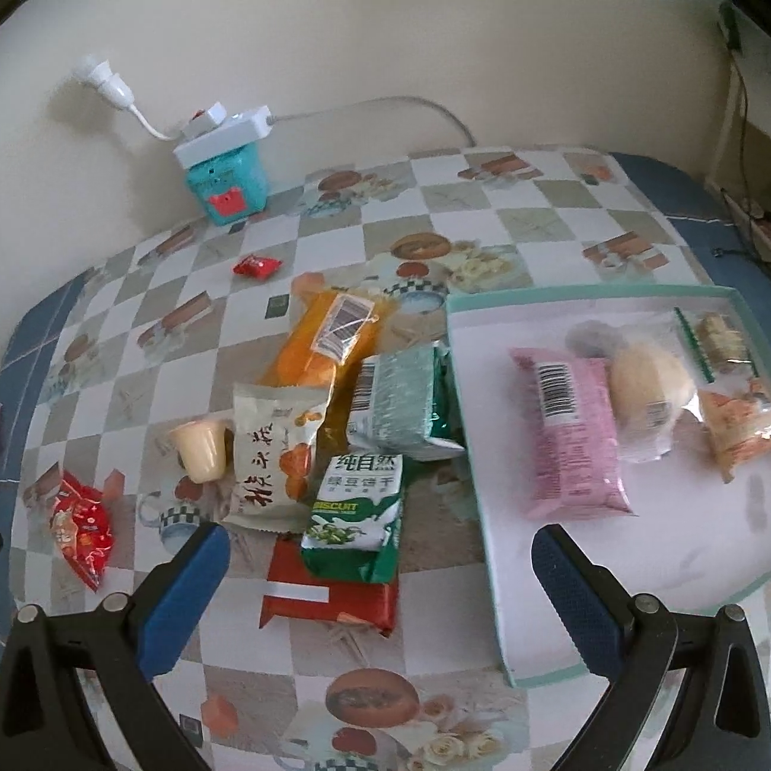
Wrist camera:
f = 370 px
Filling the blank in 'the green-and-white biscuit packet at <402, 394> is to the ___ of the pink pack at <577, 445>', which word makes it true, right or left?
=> Left.
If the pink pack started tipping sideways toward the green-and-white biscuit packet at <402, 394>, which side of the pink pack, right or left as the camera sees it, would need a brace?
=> Left.
